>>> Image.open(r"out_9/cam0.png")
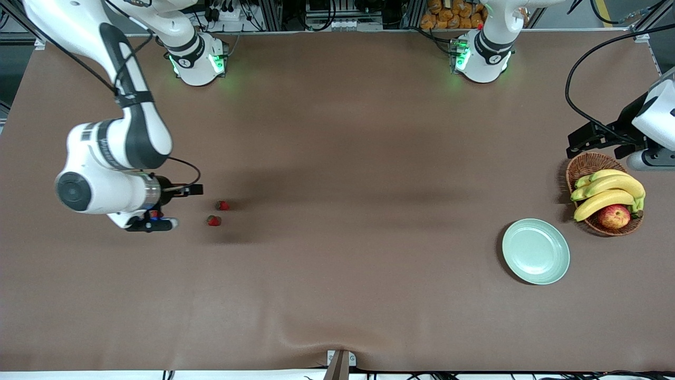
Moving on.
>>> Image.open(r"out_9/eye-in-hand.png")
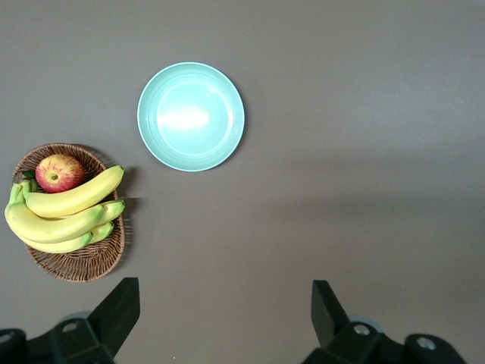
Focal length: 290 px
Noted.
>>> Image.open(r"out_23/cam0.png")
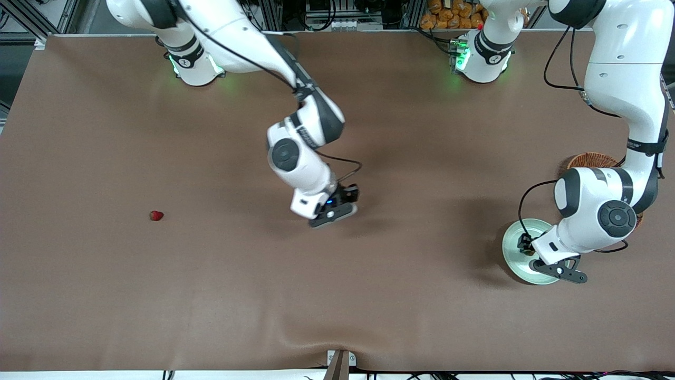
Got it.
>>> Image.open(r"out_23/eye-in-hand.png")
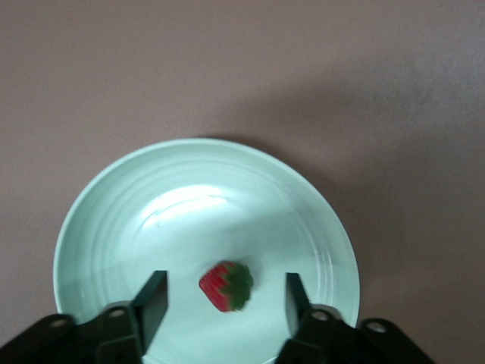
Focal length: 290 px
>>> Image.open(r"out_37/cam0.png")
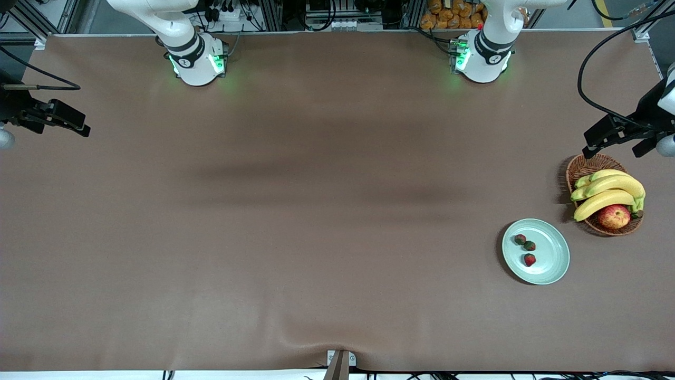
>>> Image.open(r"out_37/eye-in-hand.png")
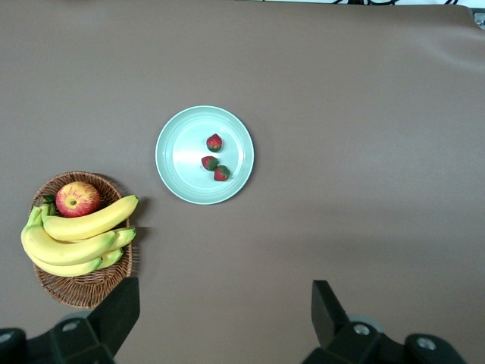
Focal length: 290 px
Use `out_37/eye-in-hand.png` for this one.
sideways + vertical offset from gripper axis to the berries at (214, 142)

left 5.0 centimeters / up 10.9 centimeters

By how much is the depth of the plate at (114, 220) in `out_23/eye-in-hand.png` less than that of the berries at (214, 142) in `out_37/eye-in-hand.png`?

38.1 centimeters

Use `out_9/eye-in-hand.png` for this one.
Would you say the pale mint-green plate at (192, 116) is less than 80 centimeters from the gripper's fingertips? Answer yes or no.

yes

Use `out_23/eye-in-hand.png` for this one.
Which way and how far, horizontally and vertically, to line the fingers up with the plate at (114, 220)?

left 8.0 centimeters / up 3.5 centimeters

